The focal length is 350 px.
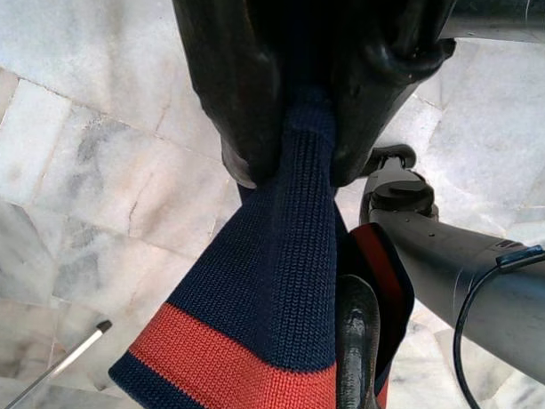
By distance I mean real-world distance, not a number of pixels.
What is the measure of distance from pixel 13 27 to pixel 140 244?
0.497m

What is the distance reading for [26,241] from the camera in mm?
834

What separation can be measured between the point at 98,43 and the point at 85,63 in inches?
1.89

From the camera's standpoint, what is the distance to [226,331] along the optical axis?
75mm

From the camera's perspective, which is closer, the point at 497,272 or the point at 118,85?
the point at 497,272

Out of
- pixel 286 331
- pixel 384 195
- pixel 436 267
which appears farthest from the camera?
pixel 384 195

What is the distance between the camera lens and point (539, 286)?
0.230 meters

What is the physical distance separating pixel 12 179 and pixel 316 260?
92.0 centimetres

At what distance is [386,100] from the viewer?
0.064 metres

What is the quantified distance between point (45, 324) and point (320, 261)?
1.102 m

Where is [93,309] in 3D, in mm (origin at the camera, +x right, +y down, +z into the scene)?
(-465, 275, 917)

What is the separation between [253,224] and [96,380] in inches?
46.23

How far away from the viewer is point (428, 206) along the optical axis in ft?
1.405

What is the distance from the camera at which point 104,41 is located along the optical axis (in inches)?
26.87

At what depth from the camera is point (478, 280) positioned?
265 millimetres

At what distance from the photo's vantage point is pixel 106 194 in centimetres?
79.3

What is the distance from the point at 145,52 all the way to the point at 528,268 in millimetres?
705

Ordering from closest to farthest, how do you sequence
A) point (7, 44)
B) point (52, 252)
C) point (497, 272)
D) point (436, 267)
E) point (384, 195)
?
point (497, 272)
point (436, 267)
point (384, 195)
point (7, 44)
point (52, 252)

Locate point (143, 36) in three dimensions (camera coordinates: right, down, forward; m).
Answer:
(-0.248, -0.324, 0.681)

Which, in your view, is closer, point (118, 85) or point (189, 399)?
point (189, 399)

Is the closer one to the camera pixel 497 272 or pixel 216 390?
pixel 216 390

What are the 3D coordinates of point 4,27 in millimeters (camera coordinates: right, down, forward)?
(-509, -338, 674)

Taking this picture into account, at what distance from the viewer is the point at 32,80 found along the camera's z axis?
0.706 m
